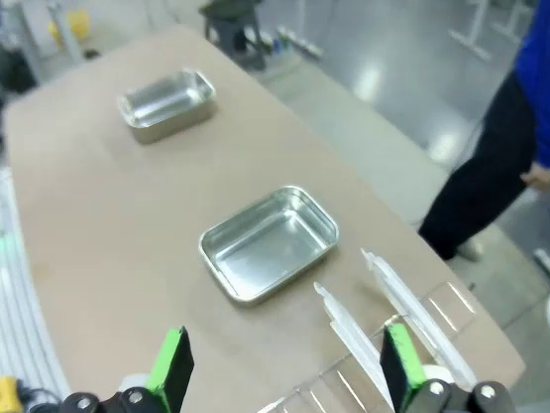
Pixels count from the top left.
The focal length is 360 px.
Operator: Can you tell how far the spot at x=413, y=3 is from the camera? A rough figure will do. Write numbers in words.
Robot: three hundred twenty-four centimetres
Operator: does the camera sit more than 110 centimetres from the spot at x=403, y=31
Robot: yes
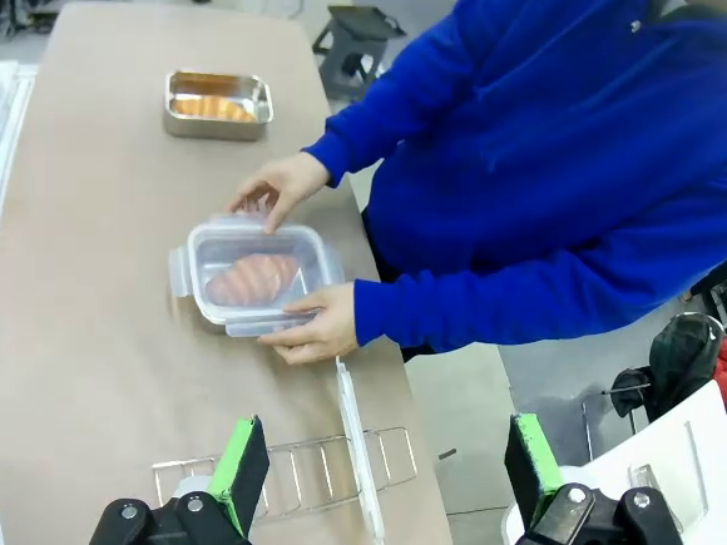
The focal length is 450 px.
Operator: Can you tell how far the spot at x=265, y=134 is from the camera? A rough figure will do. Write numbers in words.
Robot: eighty centimetres
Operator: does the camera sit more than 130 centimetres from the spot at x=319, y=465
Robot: no
